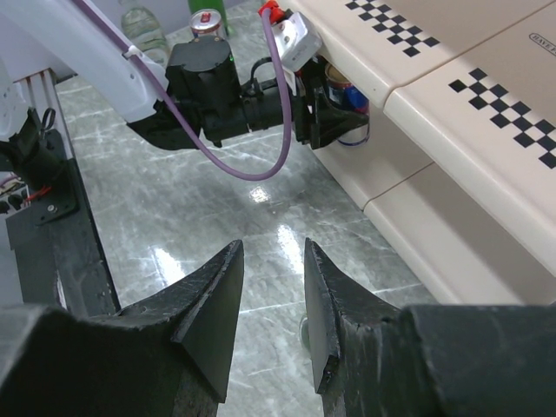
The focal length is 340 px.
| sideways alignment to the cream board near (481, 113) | Right 17.2 centimetres. |
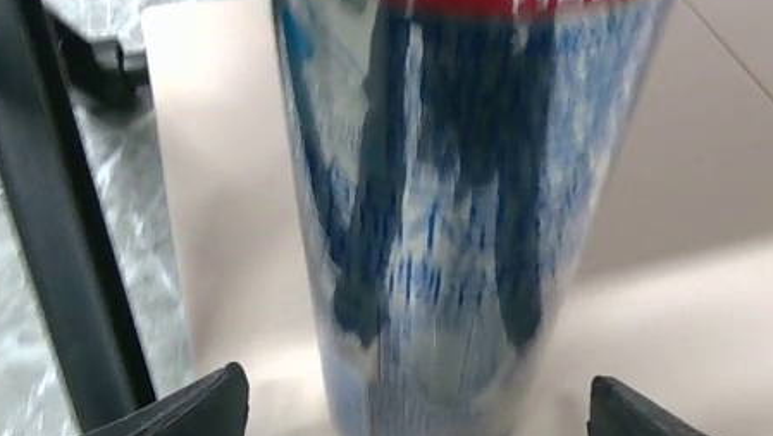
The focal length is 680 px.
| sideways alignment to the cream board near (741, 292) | Right 9.8 centimetres. |
